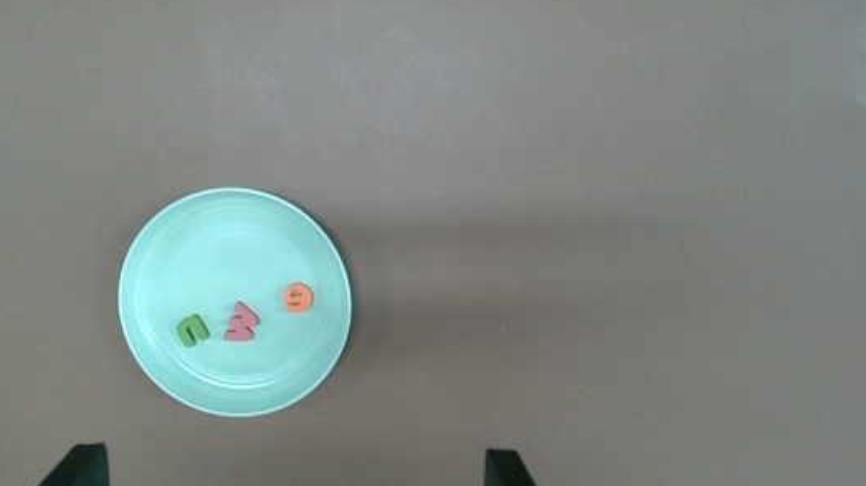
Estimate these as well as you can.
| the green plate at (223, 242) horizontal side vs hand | left |
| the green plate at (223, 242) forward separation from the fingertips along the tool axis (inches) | 15.5 |
